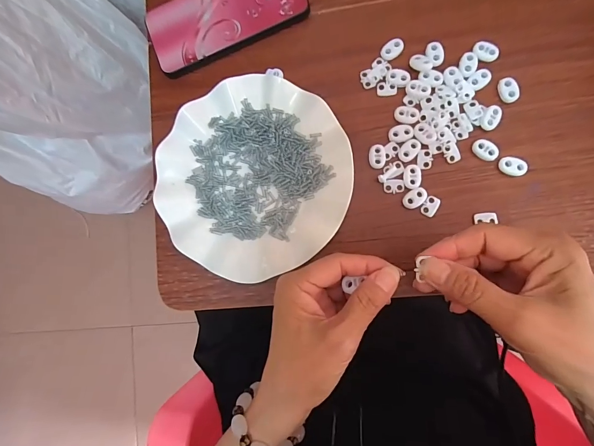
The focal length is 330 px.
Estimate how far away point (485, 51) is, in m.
0.298
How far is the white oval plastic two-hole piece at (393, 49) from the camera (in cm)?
31.4
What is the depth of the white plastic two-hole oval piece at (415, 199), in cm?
30.0
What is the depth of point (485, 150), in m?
0.292
